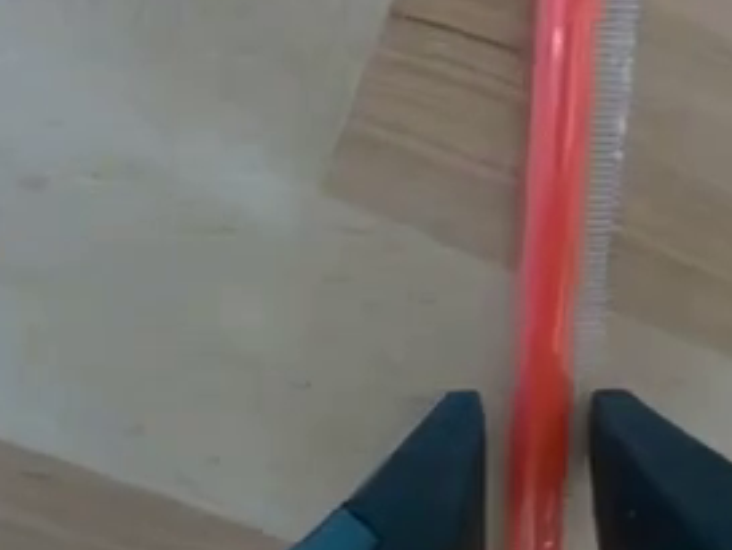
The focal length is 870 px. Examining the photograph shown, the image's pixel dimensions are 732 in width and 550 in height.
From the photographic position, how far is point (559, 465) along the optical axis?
100 millimetres

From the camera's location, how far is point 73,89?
3.74 inches

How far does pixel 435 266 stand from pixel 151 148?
0.033 metres

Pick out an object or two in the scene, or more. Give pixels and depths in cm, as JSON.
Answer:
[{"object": "red straw", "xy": [556, 132], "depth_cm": 9.1}]

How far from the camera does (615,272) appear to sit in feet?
0.310

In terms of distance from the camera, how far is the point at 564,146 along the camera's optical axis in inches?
3.60

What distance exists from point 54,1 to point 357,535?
6.2 centimetres

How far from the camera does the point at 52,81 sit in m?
0.095

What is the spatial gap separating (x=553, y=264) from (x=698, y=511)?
0.033m

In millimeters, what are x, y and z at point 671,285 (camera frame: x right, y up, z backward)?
(34, -1, -94)

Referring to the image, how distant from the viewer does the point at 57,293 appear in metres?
0.101

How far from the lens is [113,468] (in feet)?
0.346

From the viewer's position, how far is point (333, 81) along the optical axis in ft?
0.303

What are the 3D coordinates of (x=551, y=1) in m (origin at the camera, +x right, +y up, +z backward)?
(0.019, 0.028, -0.088)
